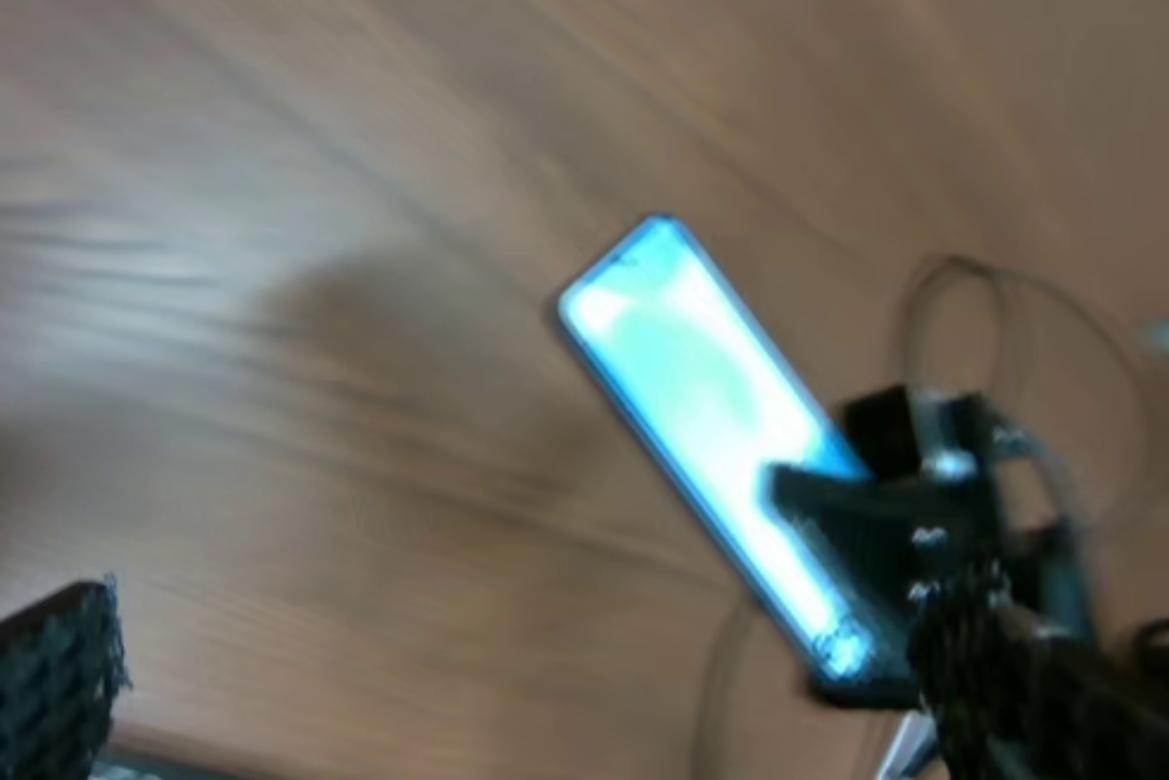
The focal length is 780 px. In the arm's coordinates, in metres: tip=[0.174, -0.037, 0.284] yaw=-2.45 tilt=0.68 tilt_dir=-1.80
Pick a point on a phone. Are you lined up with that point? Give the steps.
Phone: pixel (680, 355)
Spot straight below the gripper: (135, 389)
Error right in the picture ≈ 0.140 m
Error up in the picture ≈ 0.023 m
Picture right, in the arm's axes = (cos(yaw), sin(yaw)) = (cos(-2.45), sin(-2.45)) = (-0.770, -0.638)
Picture up, in the arm's axes = (-sin(yaw), cos(yaw)) = (0.638, -0.770)
Move = error right · picture right + error up · picture up = 0.140 · (-0.770, -0.638) + 0.023 · (0.638, -0.770) = (-0.093, -0.107) m
Target = tip + move = (0.174, -0.037) + (-0.093, -0.107) = (0.081, -0.144) m
Distance to move = √((-0.093)² + (-0.107)²) = 0.142 m
Lined up (within 0.02 m)? 0.142 ≥ 0.02, so no
